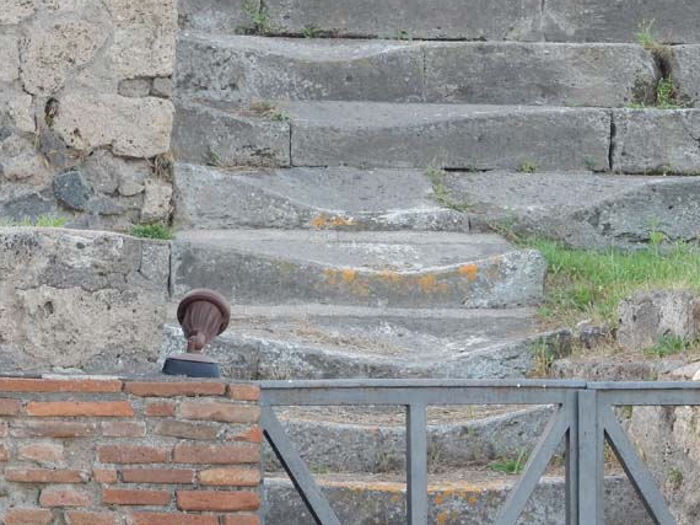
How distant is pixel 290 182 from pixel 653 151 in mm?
1588

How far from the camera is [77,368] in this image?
9.19 metres

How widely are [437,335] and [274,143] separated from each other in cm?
234

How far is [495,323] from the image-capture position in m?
13.5

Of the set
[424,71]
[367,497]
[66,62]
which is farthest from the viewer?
[424,71]

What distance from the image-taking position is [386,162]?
15.8m

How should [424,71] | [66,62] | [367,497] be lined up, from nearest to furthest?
[367,497], [66,62], [424,71]

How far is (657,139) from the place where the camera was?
16.1 m

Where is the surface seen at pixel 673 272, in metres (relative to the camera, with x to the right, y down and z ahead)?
(1.06, 0.03, 13.93)

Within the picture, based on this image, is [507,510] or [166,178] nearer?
[507,510]

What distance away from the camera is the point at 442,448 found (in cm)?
1224

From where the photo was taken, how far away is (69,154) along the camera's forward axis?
1380cm

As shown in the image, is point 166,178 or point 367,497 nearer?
point 367,497

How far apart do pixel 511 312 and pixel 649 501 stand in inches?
172

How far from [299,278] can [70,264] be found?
443cm

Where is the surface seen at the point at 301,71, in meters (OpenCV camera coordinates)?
(-0.18, -0.72, 16.23)

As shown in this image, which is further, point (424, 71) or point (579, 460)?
point (424, 71)

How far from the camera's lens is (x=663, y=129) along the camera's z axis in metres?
16.1

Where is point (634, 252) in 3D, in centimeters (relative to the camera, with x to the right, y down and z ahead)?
(100, -3, 1508)

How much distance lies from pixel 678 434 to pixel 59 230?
3.17 metres

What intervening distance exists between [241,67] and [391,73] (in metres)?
0.68

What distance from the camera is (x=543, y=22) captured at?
1720 cm

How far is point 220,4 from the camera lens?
16.8 m
